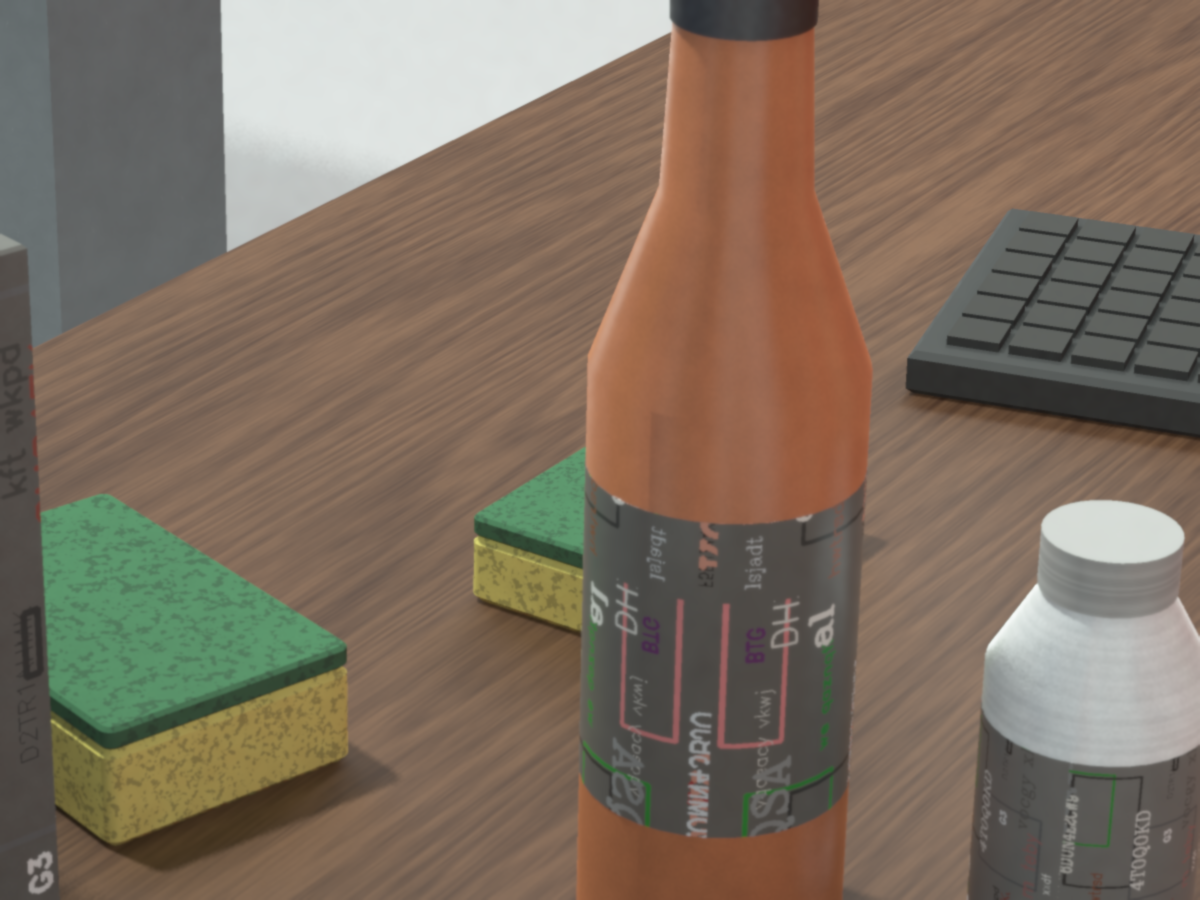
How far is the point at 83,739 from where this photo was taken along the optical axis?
837 mm

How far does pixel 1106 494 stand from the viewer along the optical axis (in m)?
1.025

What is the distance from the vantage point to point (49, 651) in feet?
2.820

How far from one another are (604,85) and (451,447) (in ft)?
1.053

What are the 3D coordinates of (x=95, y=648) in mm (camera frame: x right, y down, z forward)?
(-120, 47, 861)

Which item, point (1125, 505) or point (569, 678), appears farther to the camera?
point (569, 678)

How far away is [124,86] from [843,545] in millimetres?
1885

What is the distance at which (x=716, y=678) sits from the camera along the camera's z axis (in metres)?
0.757

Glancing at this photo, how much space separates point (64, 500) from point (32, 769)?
234 millimetres

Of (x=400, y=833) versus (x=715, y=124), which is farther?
(x=400, y=833)

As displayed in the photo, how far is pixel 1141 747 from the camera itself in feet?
2.487

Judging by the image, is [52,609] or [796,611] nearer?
[796,611]

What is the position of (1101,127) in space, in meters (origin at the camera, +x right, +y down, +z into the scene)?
(0.181, -0.116, 1.303)

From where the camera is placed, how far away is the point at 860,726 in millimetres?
901

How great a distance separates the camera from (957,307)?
1.111 m

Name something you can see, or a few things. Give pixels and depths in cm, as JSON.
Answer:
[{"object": "sponge", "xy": [174, 676], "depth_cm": 85.0}]

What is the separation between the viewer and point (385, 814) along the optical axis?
0.857 metres

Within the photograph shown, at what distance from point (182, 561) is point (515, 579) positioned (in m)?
0.093
